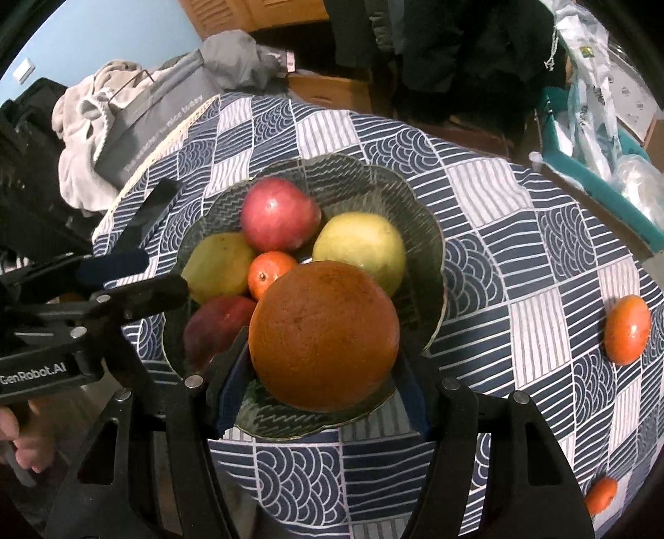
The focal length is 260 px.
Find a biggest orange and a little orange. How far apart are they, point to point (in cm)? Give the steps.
Biggest orange: at (323, 330), depth ≈ 8.0 cm
Little orange: at (268, 266), depth ≈ 19.6 cm
Offset in the image plane ≈ 4.6 cm
Depth offset = 19.6 − 8.0 = 11.6 cm
Straight-line distance = √(offset in the image plane² + depth offset²) = √(4.6² + 11.6²) = 12.5 cm
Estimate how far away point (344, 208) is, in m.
0.254
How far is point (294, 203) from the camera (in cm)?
20.2
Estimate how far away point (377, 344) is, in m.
0.083
